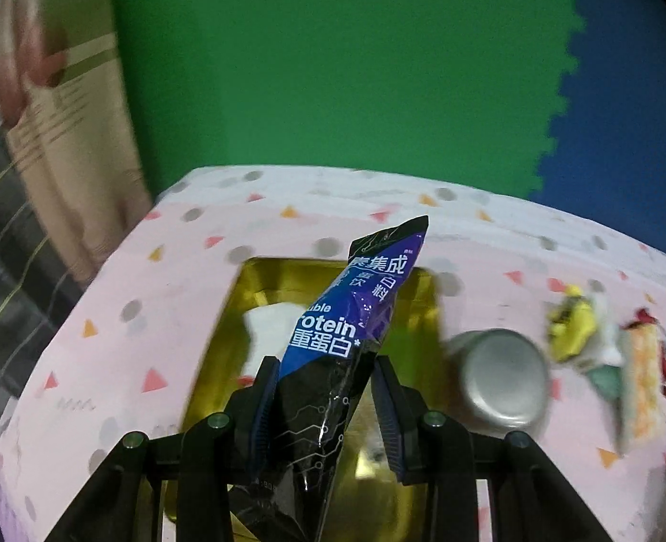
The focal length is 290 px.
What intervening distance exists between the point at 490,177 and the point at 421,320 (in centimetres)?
31.6

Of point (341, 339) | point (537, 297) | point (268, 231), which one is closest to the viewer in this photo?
point (341, 339)

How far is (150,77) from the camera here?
40.9cm

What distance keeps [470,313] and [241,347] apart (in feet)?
0.74

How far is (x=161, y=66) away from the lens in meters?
0.39

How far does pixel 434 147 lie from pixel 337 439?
0.44 m

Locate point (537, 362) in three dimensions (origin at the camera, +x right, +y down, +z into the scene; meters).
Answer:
(0.171, 0.073, 0.193)

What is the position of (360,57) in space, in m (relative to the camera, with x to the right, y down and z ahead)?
(0.041, -0.314, 0.347)

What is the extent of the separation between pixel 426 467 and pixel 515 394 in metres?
0.17

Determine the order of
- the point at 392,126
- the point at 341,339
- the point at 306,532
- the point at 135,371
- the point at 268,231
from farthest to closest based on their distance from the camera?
1. the point at 392,126
2. the point at 268,231
3. the point at 135,371
4. the point at 341,339
5. the point at 306,532

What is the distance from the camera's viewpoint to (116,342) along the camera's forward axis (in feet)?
0.85

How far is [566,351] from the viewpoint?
208mm

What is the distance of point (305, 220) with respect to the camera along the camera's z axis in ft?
1.26

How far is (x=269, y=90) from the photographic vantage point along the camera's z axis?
41.2 cm

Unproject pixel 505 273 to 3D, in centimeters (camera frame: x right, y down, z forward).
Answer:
(20.9, 0.0, 31.2)

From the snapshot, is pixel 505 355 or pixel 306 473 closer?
pixel 306 473

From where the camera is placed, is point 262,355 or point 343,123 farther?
point 343,123

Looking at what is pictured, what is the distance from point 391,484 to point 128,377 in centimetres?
26.6

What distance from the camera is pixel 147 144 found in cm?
52.4

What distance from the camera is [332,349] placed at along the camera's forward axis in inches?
4.22

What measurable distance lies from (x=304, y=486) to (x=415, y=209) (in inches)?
14.75

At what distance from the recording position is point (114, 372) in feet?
0.77
